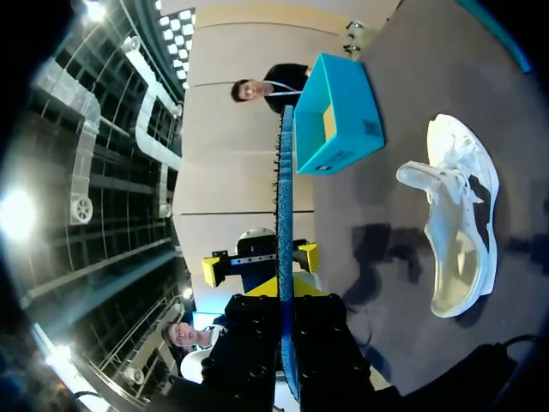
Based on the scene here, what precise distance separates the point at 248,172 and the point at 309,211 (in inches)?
27.87

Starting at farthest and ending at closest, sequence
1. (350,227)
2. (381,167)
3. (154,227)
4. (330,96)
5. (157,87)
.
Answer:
(154,227)
(157,87)
(350,227)
(381,167)
(330,96)

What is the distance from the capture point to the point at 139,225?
4571mm

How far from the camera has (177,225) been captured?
61.09 inches

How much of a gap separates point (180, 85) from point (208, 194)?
5946mm

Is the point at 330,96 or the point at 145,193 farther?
the point at 145,193

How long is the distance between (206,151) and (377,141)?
68.46 inches

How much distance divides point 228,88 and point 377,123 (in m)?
1.778

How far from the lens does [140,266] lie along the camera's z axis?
4.216 meters

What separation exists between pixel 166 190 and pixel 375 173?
7373mm

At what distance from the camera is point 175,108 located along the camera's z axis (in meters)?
4.956

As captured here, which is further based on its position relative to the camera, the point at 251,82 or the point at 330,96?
the point at 251,82

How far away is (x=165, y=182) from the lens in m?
5.729

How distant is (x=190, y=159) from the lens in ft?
5.440

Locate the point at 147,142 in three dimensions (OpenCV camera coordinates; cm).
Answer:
(-443.5, -217.9, 421.1)

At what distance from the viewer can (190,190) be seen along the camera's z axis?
1576 millimetres

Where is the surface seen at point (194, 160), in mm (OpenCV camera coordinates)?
(-962, -522, 1658)

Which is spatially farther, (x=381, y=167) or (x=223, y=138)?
(x=223, y=138)

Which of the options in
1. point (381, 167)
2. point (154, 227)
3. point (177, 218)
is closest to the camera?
point (381, 167)

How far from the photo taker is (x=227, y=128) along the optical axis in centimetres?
165.4

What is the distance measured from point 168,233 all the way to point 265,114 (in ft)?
22.166

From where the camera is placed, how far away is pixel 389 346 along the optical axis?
0.314 meters

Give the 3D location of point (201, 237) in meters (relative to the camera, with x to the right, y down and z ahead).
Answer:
(-0.845, 0.259, 1.634)
